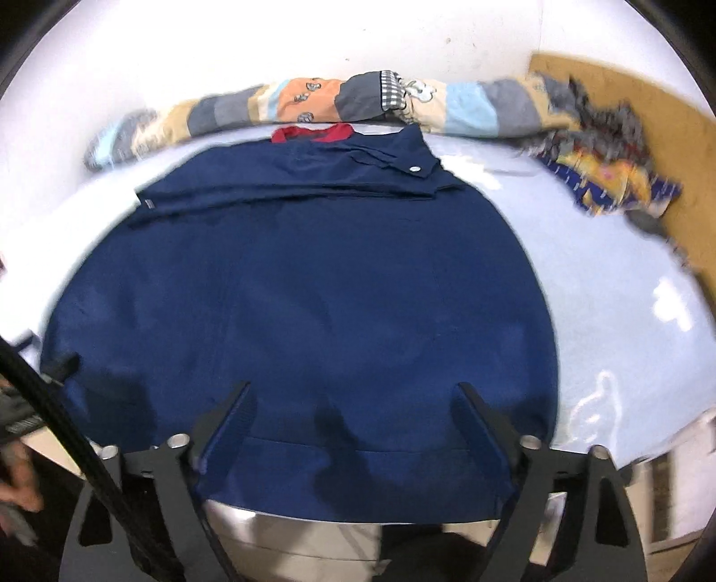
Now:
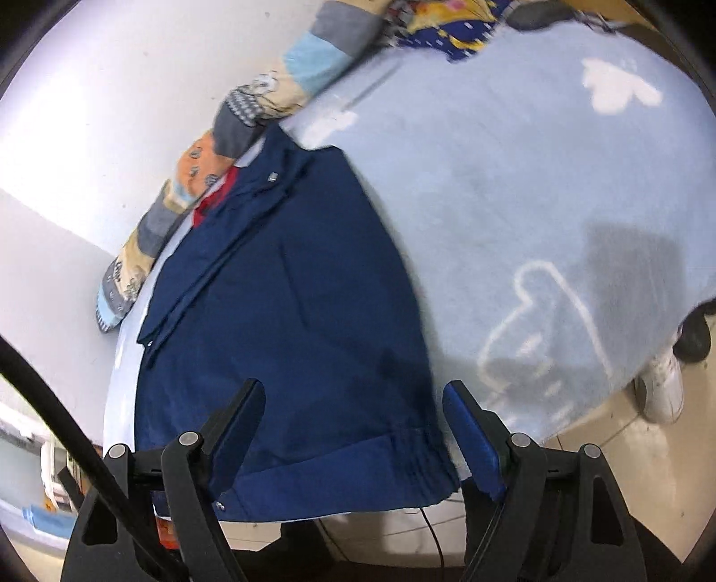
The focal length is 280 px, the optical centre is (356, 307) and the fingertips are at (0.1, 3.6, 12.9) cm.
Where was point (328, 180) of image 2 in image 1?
[481, 216]
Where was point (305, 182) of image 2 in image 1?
[452, 199]
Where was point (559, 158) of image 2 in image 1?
[628, 326]
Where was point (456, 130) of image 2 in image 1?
[578, 263]
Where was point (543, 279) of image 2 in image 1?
[608, 384]
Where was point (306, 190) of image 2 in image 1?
[455, 206]
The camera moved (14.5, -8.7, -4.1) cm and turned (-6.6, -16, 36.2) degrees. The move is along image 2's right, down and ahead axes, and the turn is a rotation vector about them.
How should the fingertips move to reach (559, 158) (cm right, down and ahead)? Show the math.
Match in image 1: (628, 326)
Lens distortion: too large to triangulate
Depth by eye ≈ 14.9 cm
Right of the camera ≈ 15.5 cm
Down from the camera ≈ -11.4 cm
From the fingertips = (right, down, depth) - fingertips = (15.5, -11.4, 14.9) - (0.1, 3.6, 12.9) = (15.4, -15.0, 2.0) cm
Between the fingers? no
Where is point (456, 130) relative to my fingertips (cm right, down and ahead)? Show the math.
Match in image 1: (578, 263)
Lens distortion: too large to triangulate
Depth by eye ≈ 21.9 cm
Right of the camera ≈ 9.7 cm
Down from the camera ≈ -17.1 cm
From the fingertips = (right, down, depth) - fingertips = (9.7, -17.1, 21.9) - (0.1, 3.6, 12.9) = (9.6, -20.7, 9.0) cm
Between the fingers? no
